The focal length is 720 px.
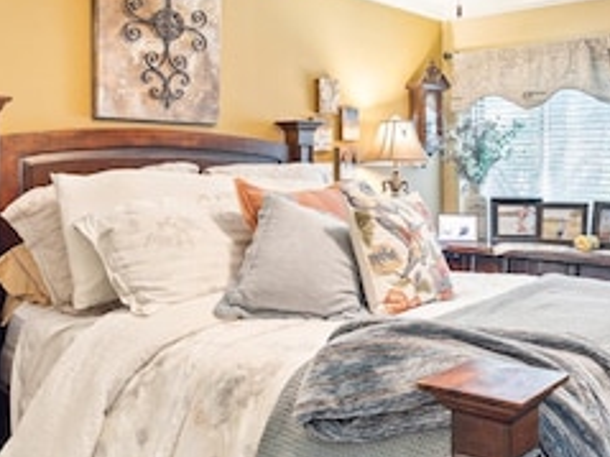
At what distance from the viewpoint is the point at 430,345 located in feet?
4.81

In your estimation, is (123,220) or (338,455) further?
(123,220)

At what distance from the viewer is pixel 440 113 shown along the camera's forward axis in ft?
16.3

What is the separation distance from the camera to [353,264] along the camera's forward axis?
7.81 feet

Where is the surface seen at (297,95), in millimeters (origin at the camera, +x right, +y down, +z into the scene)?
(-11, -739, 4141)

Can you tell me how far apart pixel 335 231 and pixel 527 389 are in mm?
1336

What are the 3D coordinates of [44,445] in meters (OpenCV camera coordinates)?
(-0.72, 0.62, 2.16)

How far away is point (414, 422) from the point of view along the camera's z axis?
1.28m

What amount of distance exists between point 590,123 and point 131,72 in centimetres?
272

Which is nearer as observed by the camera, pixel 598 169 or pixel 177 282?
pixel 177 282

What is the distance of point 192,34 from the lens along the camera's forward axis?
11.8ft

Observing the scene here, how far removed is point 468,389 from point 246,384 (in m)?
0.67

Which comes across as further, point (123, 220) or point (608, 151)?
point (608, 151)

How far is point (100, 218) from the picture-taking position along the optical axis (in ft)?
8.12

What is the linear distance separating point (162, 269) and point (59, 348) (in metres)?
0.38

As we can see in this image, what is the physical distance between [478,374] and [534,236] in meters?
3.28

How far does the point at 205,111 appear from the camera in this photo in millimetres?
3632

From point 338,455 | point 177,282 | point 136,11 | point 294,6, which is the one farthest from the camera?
point 294,6

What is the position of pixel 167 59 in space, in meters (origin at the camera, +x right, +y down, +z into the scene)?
(-0.60, -0.77, 3.49)

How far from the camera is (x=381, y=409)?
132 centimetres

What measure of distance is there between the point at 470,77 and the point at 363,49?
842 millimetres

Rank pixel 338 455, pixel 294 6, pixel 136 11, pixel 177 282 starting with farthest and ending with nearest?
1. pixel 294 6
2. pixel 136 11
3. pixel 177 282
4. pixel 338 455

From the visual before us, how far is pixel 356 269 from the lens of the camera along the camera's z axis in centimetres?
237
